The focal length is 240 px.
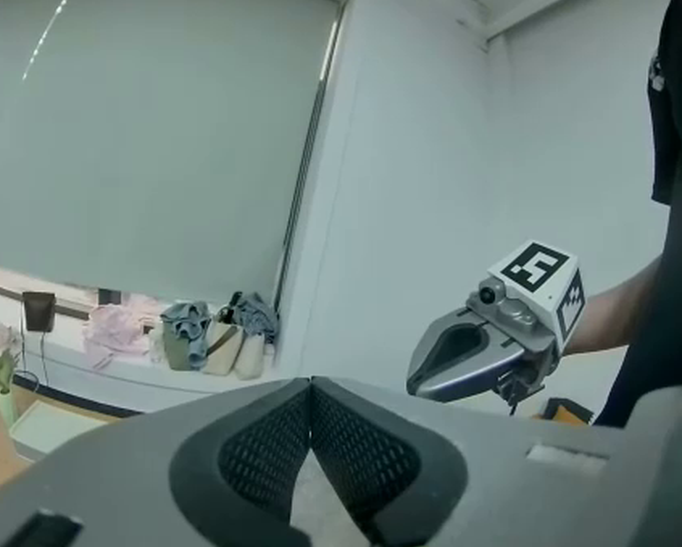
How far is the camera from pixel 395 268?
120.2 centimetres

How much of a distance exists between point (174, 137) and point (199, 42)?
556mm

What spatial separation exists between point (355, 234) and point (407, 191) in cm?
35.1

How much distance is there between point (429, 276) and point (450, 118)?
897 millimetres

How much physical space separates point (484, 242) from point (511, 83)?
42.20 inches

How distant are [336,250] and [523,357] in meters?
0.912

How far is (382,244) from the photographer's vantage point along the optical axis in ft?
3.768

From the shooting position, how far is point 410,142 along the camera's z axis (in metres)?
1.107

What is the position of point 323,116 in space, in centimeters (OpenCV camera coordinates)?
(-7.4, -77.1, 106.1)

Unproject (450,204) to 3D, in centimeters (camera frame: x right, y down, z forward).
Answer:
(60.7, -37.1, 126.5)

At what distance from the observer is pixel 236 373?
1.037 metres

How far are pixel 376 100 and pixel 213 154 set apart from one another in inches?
32.88

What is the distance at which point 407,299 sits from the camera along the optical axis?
4.151ft

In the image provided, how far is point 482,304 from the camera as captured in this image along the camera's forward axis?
24.3cm

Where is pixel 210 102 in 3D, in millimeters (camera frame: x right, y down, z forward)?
(-632, -847, 932)

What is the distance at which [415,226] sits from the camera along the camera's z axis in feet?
3.940

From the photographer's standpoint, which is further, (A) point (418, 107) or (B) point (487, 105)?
(B) point (487, 105)

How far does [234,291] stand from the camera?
1207mm

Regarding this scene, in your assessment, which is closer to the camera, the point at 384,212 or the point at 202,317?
the point at 202,317

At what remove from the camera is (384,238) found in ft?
3.760
